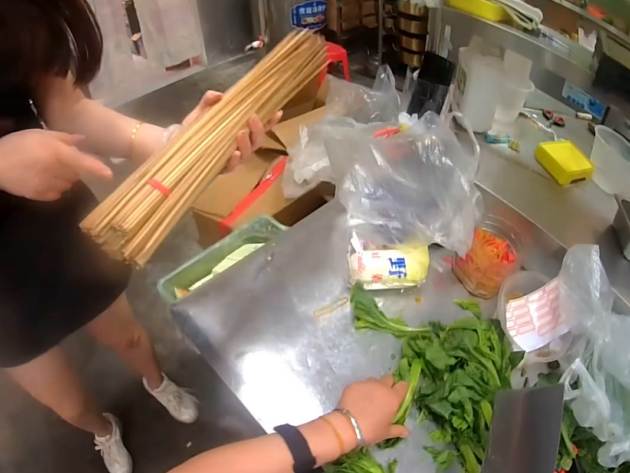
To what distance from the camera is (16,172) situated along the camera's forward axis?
0.27 metres

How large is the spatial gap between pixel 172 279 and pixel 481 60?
928 millimetres

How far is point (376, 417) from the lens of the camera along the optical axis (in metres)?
0.41

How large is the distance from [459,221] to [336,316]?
0.27 meters

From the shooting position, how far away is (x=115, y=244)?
0.32 m

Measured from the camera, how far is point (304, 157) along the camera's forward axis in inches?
53.77

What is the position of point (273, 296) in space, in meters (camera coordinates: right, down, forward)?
(-0.071, 0.105, 0.623)

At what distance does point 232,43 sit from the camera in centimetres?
282.9

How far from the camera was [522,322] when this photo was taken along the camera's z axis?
1.870ft

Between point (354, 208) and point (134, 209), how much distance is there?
0.40m

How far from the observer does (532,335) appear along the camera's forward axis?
55.5 cm

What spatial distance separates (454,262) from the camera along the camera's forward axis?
2.296ft

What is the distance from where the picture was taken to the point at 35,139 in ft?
0.91

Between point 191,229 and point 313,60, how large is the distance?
3.960 feet

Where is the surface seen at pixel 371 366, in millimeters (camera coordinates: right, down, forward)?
(99, 208, 556)

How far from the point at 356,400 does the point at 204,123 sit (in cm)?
37.7

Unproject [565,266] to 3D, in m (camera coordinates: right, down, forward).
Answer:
(0.422, 0.050, 0.491)
